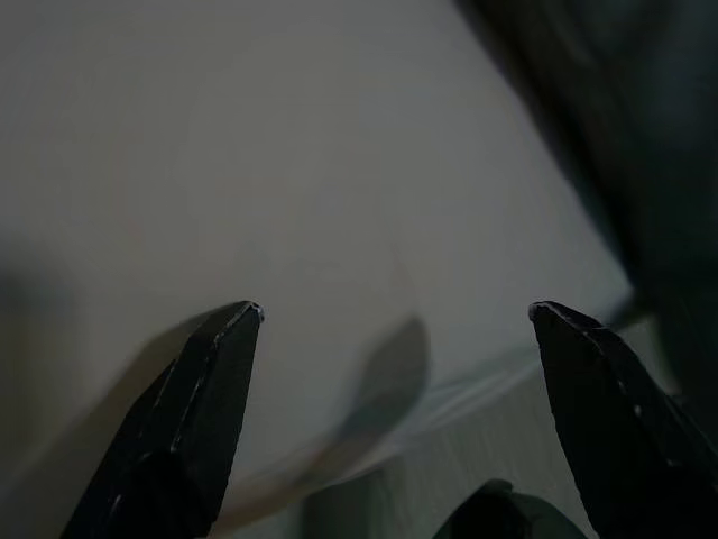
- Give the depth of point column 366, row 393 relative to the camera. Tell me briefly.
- Its depth is about 12.6 cm.
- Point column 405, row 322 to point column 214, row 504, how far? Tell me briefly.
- The distance is about 7.2 cm.
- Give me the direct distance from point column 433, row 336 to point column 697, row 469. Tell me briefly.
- Around 7.9 cm.
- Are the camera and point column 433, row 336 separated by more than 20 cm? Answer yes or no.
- No
